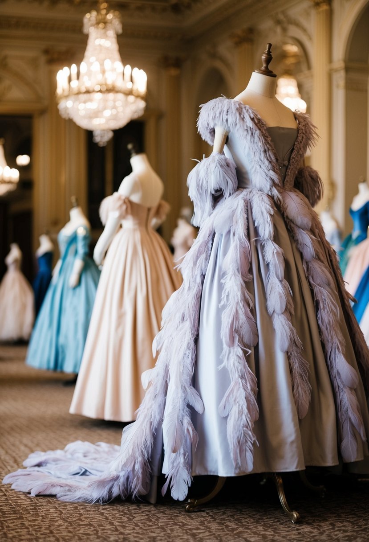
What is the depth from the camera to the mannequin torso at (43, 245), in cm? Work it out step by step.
Opposite edges: (42, 234), (42, 255)
Physical size parallel to the image plane ≈ 26.0 cm
Size in the image = 255 - 234 = 21 px
Focal length ≈ 720 px
Depth = focal length · physical size / size in the image = 720 · 26.0 / 21 = 891.4 cm
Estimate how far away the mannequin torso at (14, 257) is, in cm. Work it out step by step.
Opposite edges: (15, 243), (15, 268)
Physical size parallel to the image plane ≈ 33.1 cm
Size in the image = 268 - 243 = 25 px
Depth = focal length · physical size / size in the image = 720 · 33.1 / 25 = 953.3 cm
